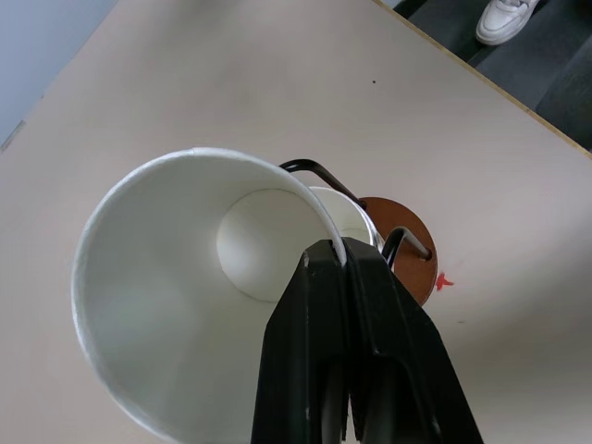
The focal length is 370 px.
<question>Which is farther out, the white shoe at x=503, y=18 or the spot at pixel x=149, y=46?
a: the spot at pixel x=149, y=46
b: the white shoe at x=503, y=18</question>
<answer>b: the white shoe at x=503, y=18</answer>
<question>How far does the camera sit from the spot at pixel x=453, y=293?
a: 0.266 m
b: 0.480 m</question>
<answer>a: 0.266 m</answer>
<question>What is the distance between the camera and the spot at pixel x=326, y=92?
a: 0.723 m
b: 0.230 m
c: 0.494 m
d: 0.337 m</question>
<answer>d: 0.337 m</answer>
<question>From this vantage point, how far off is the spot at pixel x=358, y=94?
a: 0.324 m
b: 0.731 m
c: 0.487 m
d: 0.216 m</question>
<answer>a: 0.324 m</answer>
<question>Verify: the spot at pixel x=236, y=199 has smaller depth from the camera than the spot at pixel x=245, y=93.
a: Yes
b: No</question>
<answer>a: Yes</answer>
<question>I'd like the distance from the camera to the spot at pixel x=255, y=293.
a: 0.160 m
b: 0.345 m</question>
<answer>a: 0.160 m</answer>
